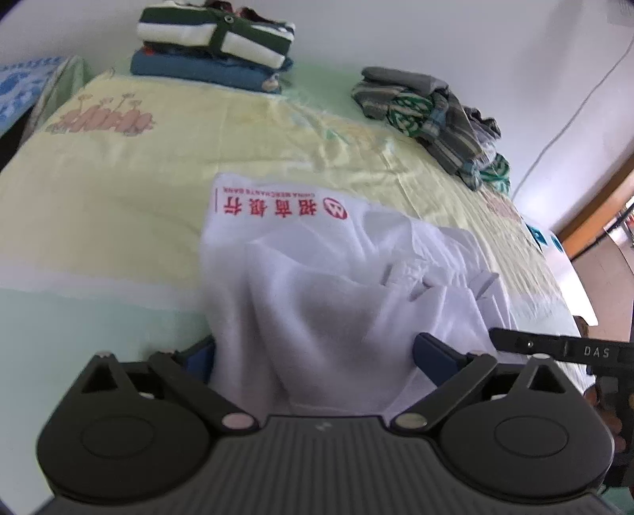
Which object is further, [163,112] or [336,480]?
[163,112]

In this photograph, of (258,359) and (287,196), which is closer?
(258,359)

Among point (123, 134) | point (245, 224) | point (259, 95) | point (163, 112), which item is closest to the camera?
point (245, 224)

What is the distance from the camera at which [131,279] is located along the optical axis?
15.0 cm

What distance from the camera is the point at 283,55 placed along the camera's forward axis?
317 mm

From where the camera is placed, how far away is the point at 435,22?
1.460 feet

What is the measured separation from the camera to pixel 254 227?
6.38 inches

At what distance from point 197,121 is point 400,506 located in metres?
0.338

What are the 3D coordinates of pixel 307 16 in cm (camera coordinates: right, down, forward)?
(-3.7, -48.5, 42.7)

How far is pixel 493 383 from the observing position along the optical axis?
80mm

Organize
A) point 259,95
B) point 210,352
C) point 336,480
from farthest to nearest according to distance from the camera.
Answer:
point 259,95
point 210,352
point 336,480

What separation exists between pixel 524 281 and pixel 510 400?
1.211 feet

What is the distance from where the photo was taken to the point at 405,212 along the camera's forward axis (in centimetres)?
31.4

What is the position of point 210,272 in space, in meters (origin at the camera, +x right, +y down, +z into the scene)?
(-0.060, 0.004, 0.144)

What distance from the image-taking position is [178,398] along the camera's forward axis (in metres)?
0.068

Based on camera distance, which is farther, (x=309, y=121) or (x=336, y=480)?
(x=309, y=121)

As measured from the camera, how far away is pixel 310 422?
6.1 centimetres

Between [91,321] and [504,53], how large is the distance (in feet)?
2.904

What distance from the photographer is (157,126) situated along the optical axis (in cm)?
23.9

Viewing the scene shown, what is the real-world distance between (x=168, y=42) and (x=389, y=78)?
1.261 ft

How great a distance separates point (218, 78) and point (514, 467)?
0.452 m

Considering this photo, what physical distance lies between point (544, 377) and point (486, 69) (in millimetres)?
774

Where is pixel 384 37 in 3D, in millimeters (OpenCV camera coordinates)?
(122, -477, 479)
